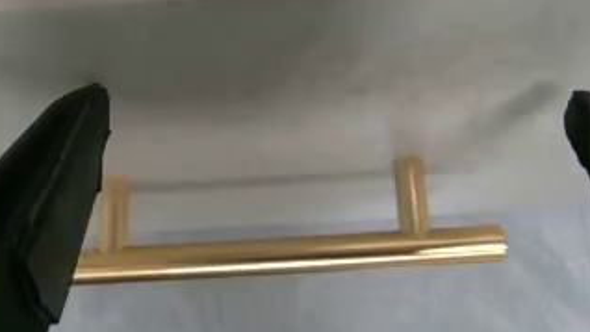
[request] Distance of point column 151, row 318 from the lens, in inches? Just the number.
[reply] 26.1
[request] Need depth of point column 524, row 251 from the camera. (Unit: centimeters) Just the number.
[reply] 66.2
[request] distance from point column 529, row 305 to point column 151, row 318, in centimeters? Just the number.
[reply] 40.3
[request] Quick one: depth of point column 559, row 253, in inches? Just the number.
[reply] 26.0
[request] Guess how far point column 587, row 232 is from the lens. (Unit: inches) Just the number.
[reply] 26.2
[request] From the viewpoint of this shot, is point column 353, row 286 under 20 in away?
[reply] no
